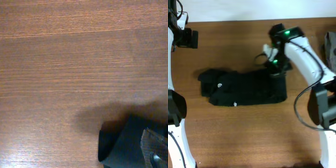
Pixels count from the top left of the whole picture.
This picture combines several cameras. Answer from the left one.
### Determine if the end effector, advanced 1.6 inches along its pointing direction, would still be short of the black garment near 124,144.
yes

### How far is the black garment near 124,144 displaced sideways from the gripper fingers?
right 8.3 centimeters

